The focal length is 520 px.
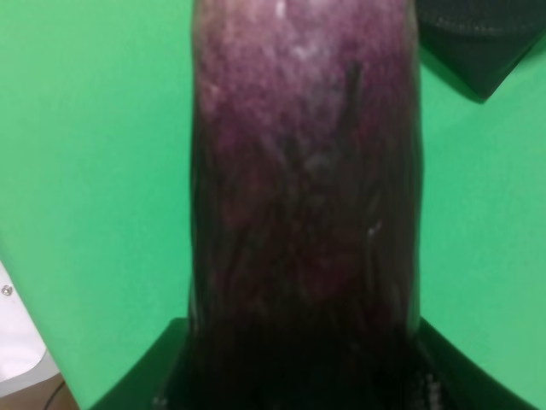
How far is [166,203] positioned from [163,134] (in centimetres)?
3.8

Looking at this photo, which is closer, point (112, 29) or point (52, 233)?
point (112, 29)

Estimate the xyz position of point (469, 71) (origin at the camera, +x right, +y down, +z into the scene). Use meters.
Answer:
(0.099, -0.068, 0.267)

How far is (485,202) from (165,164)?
179 mm

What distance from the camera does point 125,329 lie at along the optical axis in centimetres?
30.0

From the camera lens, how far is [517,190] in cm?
29.5

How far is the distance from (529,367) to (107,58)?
11.87 inches

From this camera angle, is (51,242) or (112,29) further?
(51,242)

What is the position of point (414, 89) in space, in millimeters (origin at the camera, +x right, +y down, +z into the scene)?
(72, -60, 271)

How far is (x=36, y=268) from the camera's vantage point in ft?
0.948

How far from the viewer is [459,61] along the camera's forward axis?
0.866 ft

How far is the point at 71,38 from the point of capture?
0.264 meters

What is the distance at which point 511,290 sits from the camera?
30.8 cm

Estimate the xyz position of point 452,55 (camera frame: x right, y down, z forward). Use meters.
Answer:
(0.089, -0.075, 0.262)

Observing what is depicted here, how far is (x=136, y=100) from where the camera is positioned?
272mm

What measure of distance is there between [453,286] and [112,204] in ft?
0.653

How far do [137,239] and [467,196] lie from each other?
7.30 inches

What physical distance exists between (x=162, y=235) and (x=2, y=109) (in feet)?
0.339

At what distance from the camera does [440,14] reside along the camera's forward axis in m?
0.246

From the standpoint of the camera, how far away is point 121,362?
11.99 inches
